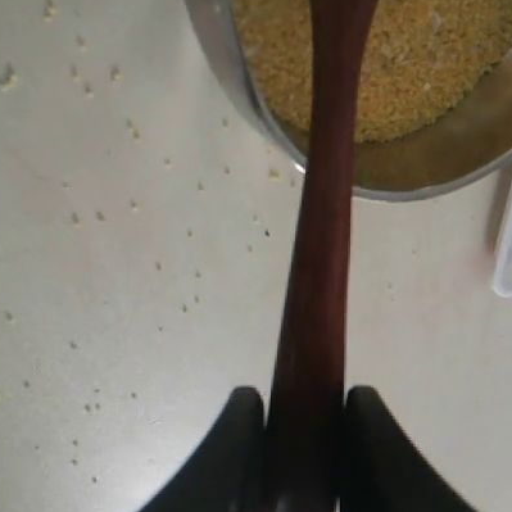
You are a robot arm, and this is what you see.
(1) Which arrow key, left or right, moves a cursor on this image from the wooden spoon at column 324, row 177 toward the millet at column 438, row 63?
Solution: Right
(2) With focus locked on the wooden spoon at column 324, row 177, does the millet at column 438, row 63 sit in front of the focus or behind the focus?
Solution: Behind the focus
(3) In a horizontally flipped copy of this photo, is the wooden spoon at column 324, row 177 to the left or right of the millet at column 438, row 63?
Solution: Right
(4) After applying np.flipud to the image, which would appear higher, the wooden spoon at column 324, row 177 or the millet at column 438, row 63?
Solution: The wooden spoon
